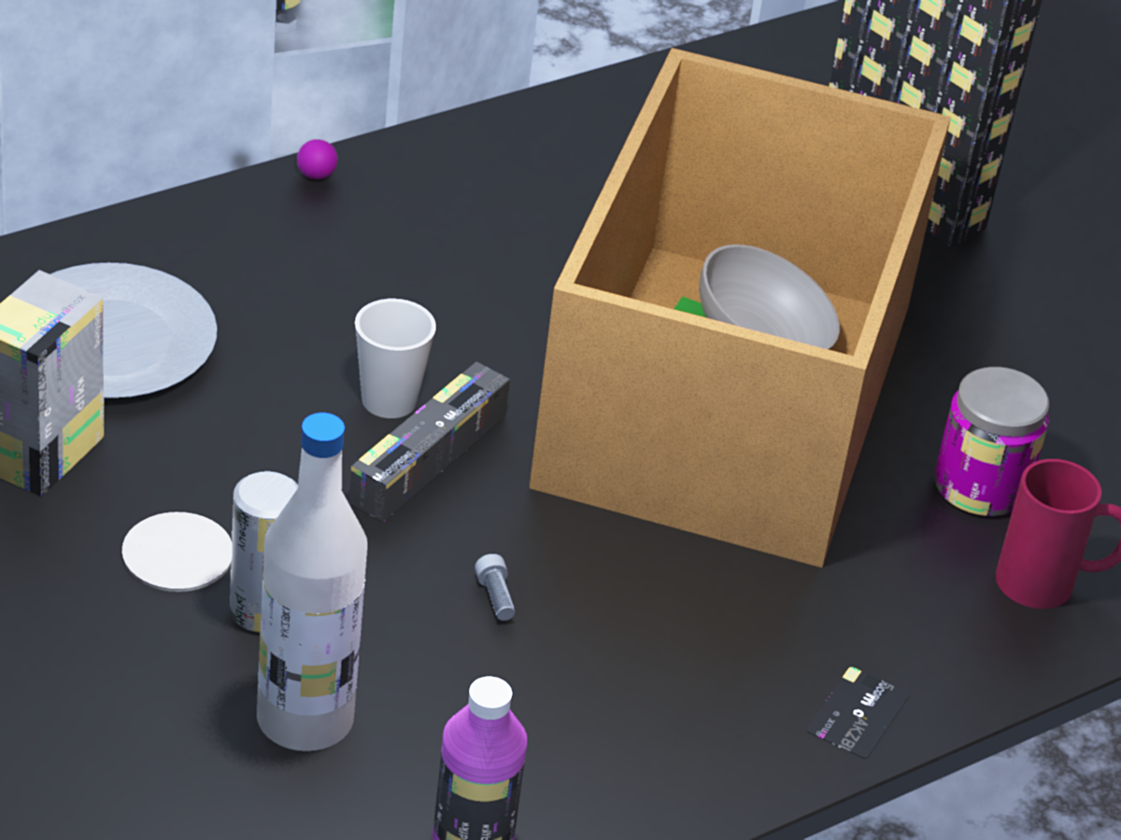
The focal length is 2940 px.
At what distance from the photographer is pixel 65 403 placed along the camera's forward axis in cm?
243.3

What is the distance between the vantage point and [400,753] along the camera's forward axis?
7.481ft

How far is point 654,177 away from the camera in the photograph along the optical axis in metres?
2.683

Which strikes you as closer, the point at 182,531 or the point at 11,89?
the point at 182,531

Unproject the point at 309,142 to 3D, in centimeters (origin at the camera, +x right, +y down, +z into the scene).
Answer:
(-24.0, -26.6, 281.1)

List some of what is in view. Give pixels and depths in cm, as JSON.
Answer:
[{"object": "cup", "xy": [392, 355], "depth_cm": 251.8}, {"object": "bowl", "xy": [766, 296], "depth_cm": 271.4}]

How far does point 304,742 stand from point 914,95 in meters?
0.941

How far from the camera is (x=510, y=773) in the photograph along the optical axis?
2.141 metres

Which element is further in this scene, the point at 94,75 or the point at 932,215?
the point at 94,75

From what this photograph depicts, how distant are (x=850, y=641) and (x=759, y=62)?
2.776 feet

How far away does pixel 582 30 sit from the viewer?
4.582m

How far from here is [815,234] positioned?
273.2cm

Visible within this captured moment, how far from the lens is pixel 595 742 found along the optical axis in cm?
231.0

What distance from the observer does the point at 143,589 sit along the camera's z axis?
7.833 ft

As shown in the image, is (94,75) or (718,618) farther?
(94,75)

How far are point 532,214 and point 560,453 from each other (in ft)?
1.318

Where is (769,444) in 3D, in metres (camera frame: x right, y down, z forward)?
(0.172, 0.020, 2.420)

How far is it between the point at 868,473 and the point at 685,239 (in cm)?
33.0
